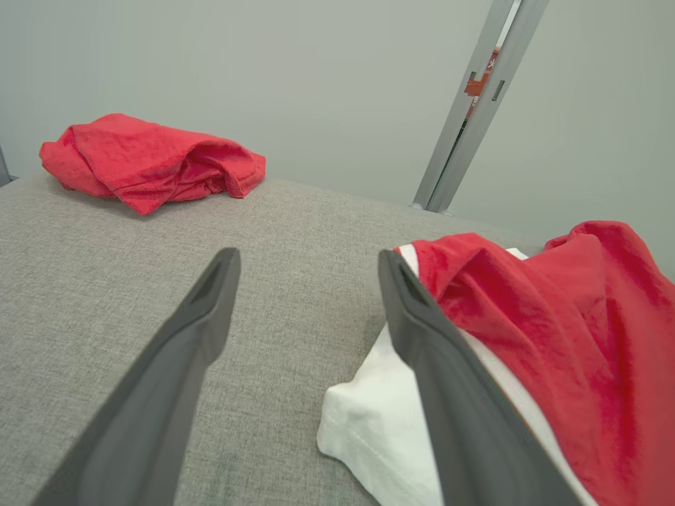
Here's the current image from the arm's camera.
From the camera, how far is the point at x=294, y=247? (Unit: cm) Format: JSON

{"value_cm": 29}

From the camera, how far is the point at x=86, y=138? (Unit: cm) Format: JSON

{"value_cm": 27}

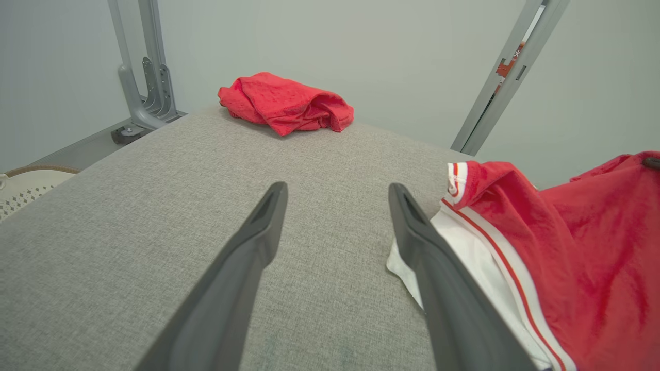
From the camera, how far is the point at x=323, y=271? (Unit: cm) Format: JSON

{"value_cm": 20}

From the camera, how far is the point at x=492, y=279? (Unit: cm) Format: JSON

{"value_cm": 20}

